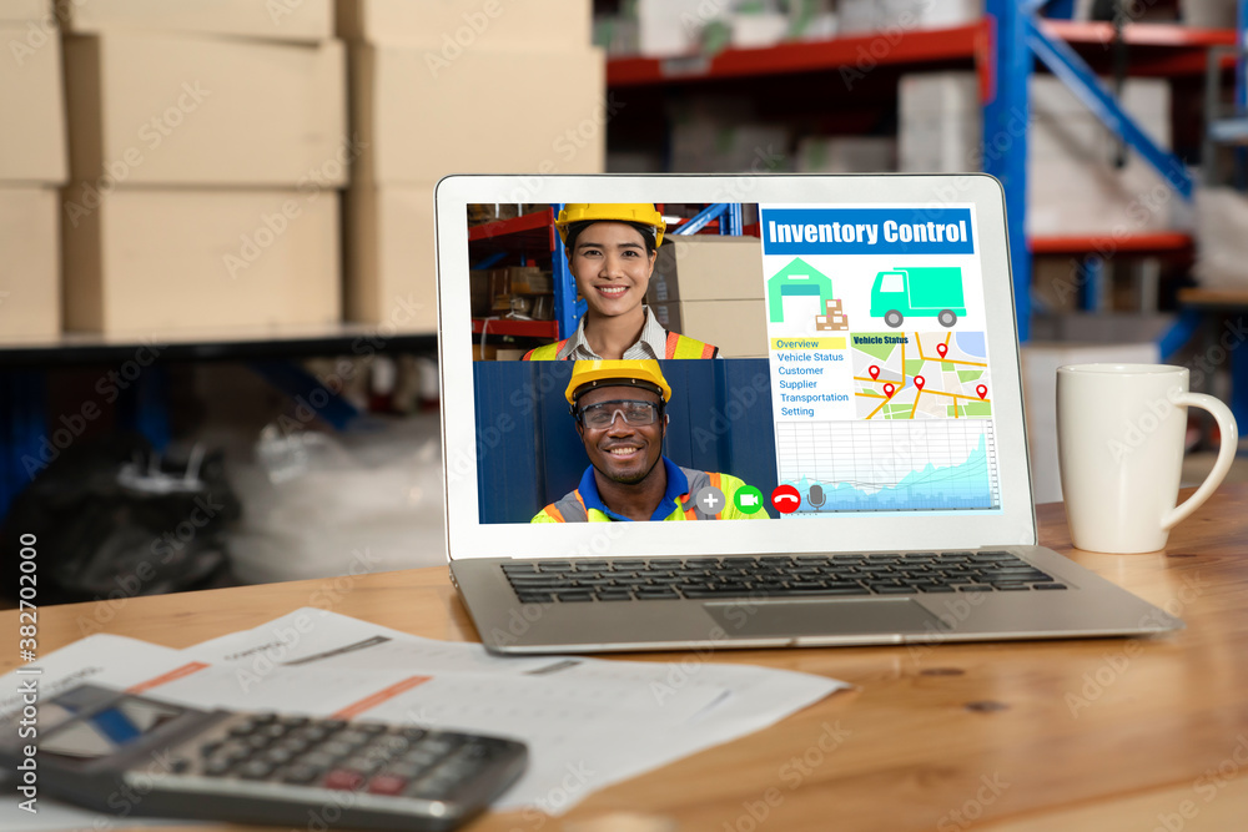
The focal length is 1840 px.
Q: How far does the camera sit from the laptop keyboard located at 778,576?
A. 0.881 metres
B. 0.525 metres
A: A
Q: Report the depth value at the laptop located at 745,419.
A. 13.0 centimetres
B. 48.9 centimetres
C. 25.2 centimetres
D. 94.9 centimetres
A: D
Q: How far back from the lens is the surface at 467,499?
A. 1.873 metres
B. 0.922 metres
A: B
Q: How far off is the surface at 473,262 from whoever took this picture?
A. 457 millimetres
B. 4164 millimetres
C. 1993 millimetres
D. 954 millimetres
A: D
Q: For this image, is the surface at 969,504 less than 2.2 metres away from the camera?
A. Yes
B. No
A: A
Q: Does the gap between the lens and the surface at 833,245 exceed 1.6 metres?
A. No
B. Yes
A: A
